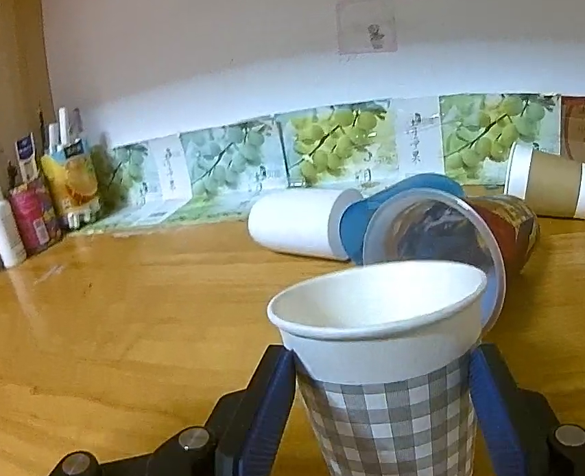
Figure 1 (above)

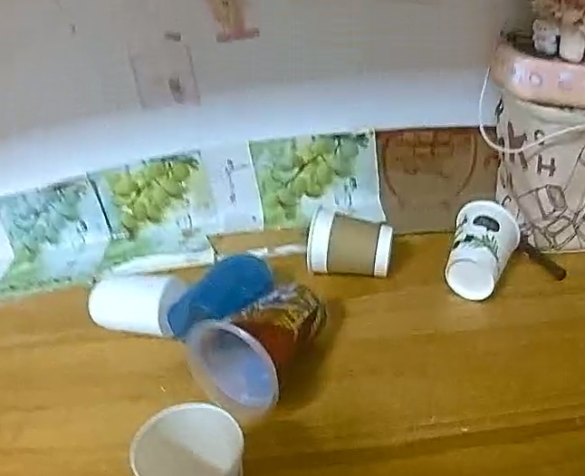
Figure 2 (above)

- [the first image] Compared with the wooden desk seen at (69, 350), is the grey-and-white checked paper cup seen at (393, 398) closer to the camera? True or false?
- True.
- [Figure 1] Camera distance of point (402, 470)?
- I'd say 10 centimeters.
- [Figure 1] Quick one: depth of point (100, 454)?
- Roughly 19 centimeters from the viewpoint.
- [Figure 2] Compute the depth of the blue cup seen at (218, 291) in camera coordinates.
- The depth is 50 centimeters.
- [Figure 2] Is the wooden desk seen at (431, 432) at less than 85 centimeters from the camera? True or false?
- True.
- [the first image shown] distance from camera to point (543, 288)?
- Depth: 25 centimeters.
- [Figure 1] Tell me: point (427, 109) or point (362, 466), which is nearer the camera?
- Point (362, 466) is in front.
